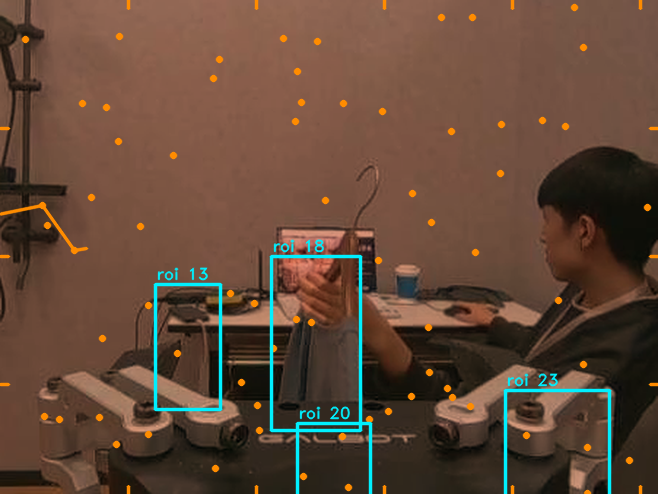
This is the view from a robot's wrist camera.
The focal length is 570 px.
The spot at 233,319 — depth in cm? 167 cm
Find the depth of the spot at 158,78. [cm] 200 cm
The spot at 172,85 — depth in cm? 201 cm
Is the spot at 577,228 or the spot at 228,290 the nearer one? the spot at 577,228
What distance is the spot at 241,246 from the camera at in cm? 210 cm
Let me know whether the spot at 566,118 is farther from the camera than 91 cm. yes
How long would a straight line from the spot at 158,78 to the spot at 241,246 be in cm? 68 cm
